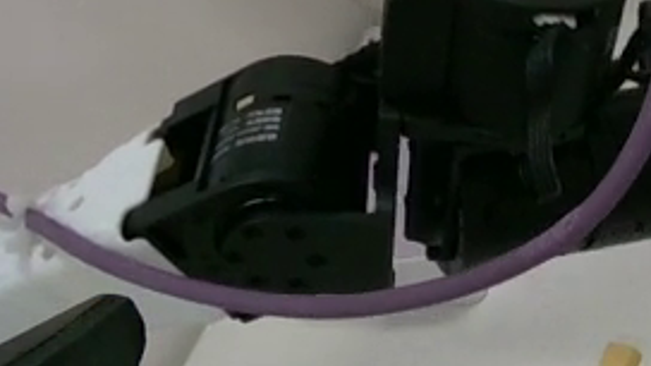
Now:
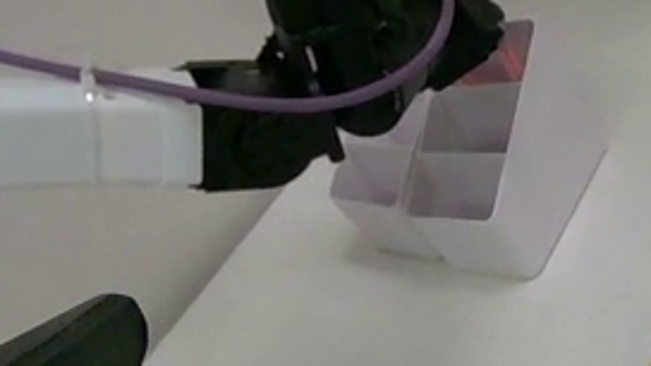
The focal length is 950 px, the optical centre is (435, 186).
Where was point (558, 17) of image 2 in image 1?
hidden
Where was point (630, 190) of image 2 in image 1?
hidden
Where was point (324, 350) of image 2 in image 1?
out of view
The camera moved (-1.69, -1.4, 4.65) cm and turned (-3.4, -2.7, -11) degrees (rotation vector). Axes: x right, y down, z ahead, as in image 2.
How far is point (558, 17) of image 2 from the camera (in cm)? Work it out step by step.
In image 1: hidden, so can't triangulate
Estimated depth ≈ 95.7 cm
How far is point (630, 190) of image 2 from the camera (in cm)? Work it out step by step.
In image 1: hidden, so can't triangulate
Estimated depth ≈ 72.5 cm
